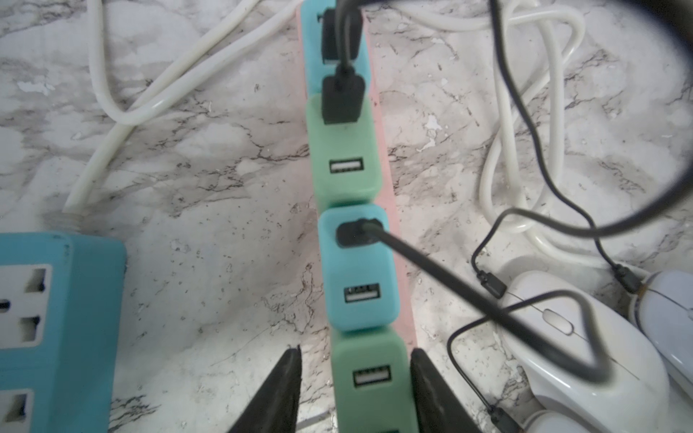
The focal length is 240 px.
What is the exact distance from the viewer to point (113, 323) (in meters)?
0.132

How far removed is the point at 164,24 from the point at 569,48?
30.7cm

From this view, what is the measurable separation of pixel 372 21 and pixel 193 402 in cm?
26.6

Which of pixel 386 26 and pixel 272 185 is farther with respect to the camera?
pixel 386 26

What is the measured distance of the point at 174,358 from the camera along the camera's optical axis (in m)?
0.137

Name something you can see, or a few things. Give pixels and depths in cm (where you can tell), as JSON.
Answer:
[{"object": "black plug", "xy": [354, 234]}, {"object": "blue power strip", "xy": [48, 319]}, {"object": "end green charger", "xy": [371, 379], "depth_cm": 7.9}]

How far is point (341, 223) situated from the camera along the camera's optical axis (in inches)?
3.27

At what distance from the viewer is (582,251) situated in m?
0.176

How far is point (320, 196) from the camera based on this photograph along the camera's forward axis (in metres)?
0.085

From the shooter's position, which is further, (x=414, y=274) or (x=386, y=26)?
(x=386, y=26)

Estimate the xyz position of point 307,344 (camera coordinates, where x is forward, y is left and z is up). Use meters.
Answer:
(0.145, 0.025, -0.069)

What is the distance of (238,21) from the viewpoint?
17.2 cm

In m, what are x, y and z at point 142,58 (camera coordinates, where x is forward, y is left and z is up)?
(0.164, 0.140, 0.102)

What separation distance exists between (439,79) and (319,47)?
4.91 inches

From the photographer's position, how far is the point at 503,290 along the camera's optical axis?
0.161 m

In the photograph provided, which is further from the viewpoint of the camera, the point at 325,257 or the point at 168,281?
the point at 168,281

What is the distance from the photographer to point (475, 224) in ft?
0.558

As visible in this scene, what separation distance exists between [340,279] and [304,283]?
0.075m
